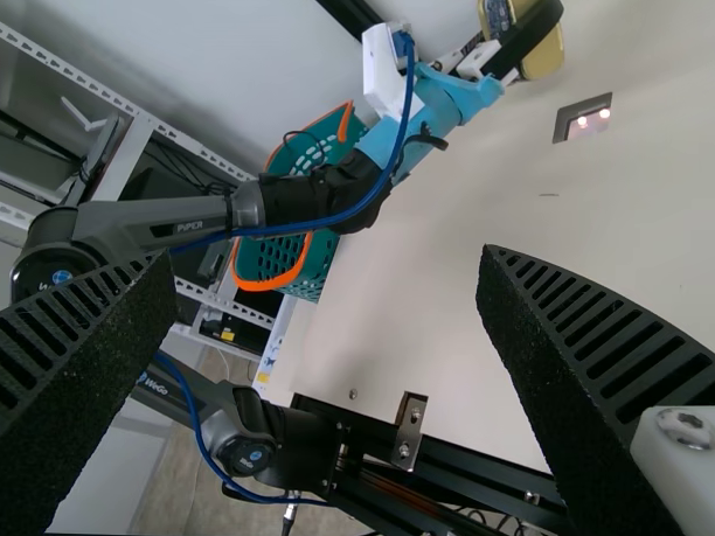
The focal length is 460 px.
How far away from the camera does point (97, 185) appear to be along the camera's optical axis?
45.62 inches

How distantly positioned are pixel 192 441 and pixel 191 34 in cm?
221.4

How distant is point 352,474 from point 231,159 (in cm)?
126.9

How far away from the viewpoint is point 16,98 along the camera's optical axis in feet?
4.15

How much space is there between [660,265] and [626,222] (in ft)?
0.18

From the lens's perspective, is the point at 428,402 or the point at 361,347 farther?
the point at 361,347

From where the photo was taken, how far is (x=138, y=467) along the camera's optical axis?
8.742 feet

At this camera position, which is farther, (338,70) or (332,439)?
(338,70)

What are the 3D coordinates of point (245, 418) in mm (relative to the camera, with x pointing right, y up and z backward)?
(-125, -168, -511)

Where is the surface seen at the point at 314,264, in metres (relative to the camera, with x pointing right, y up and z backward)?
(-0.072, 0.006, -0.781)

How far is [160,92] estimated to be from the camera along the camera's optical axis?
1294 millimetres

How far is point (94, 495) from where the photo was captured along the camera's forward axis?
252.2 centimetres

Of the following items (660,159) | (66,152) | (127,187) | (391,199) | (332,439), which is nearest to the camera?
(660,159)

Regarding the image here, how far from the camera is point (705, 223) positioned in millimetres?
380

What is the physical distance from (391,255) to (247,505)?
1.73 m

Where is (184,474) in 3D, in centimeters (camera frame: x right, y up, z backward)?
(-94.4, -112.5, -247.6)

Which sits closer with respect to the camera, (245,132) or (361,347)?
(361,347)

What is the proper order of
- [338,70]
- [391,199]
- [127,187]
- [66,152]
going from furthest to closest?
[66,152] > [127,187] > [338,70] > [391,199]

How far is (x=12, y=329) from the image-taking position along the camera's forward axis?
0.08m

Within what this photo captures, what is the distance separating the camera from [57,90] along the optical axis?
1.17 metres

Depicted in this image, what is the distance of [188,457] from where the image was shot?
2509 mm

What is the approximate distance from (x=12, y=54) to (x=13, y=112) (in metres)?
0.36

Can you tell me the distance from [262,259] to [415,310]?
46.9 cm
